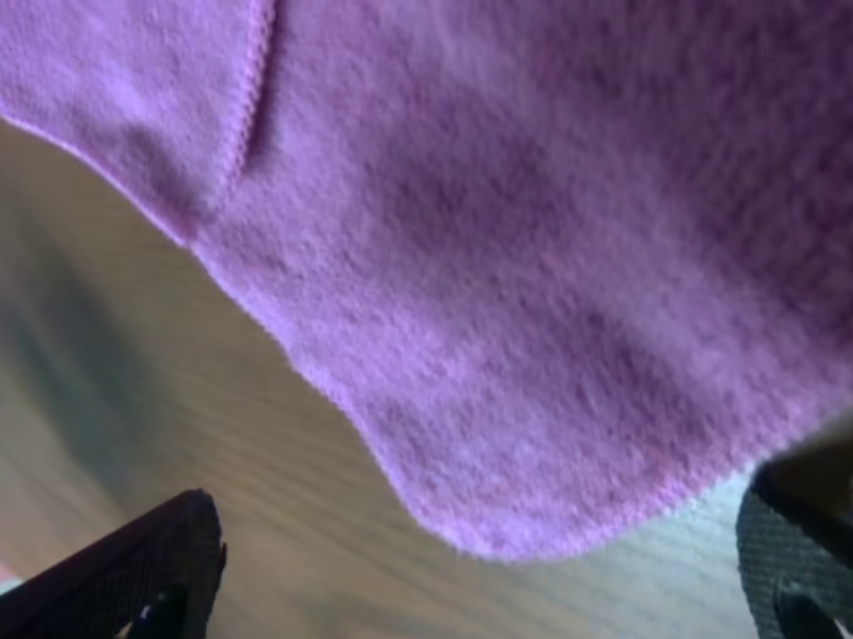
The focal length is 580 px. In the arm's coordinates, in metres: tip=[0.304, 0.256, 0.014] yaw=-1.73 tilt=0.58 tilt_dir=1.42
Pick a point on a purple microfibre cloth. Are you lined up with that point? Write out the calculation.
Purple microfibre cloth: pixel (591, 227)
Where the gripper would land: (523, 472)
Error right in the image ≈ 0.009 m
Error up in the image ≈ 0.048 m
Image right, in the arm's axes = (cos(yaw), sin(yaw)) = (cos(-1.73), sin(-1.73)) = (-0.159, -0.987)
Image up, in the arm's axes = (-sin(yaw), cos(yaw)) = (0.987, -0.159)
Move = error right · image right + error up · image up = 0.009 · (-0.159, -0.987) + 0.048 · (0.987, -0.159) = (0.046, -0.017) m
New position = tip + move = (0.304, 0.256) + (0.046, -0.017) = (0.350, 0.239) m
Length of the move = √(0.046² + (-0.017)²) = 0.049 m
Lined up (within 0.02 m)? 0.049 ≥ 0.02, so no
